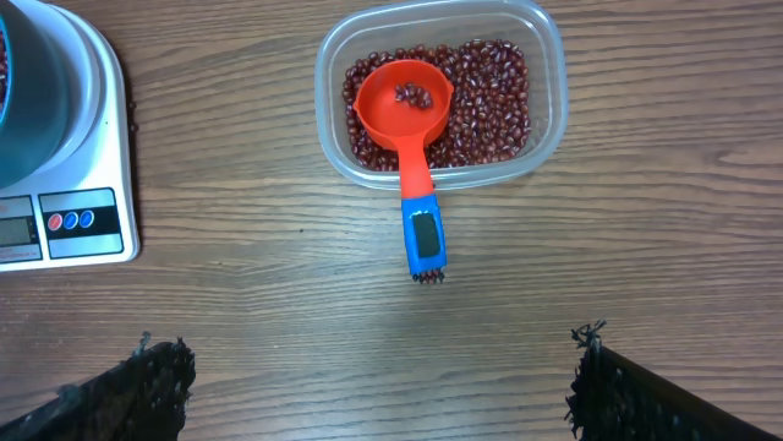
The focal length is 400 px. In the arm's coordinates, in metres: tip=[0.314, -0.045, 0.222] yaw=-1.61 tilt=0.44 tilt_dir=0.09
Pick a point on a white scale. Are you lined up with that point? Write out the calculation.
White scale: pixel (66, 207)
Where the gripper would land: (406, 264)
Gap right in the image ≈ -0.283 m
Gap up in the image ≈ 0.044 m
Image right, in the arm's axes = (cos(yaw), sin(yaw)) = (cos(-1.61), sin(-1.61)) = (-0.039, -0.999)
Image up, in the arm's axes = (-sin(yaw), cos(yaw)) = (0.999, -0.039)
Move = gap right · image right + gap up · image up = -0.283 · (-0.039, -0.999) + 0.044 · (0.999, -0.039) = (0.055, 0.281) m
Target = tip + move = (0.314, -0.045) + (0.055, 0.281) = (0.369, 0.236) m
Length of the move = √(0.055² + 0.281²) = 0.286 m
Lined up (within 0.02 m)? 0.286 ≥ 0.02, so no
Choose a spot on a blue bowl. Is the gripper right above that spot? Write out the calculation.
Blue bowl: pixel (33, 116)
Where the gripper would land: (406, 264)
Gap right in the image ≈ -0.249 m
Gap up in the image ≈ 0.102 m
Image right, in the arm's axes = (cos(yaw), sin(yaw)) = (cos(-1.61), sin(-1.61)) = (-0.039, -0.999)
Image up, in the arm's axes = (-sin(yaw), cos(yaw)) = (0.999, -0.039)
Move = gap right · image right + gap up · image up = -0.249 · (-0.039, -0.999) + 0.102 · (0.999, -0.039) = (0.112, 0.245) m
Target = tip + move = (0.314, -0.045) + (0.112, 0.245) = (0.426, 0.200) m
Length of the move = √(0.112² + 0.245²) = 0.269 m
Lined up (within 0.02 m)? 0.269 ≥ 0.02, so no
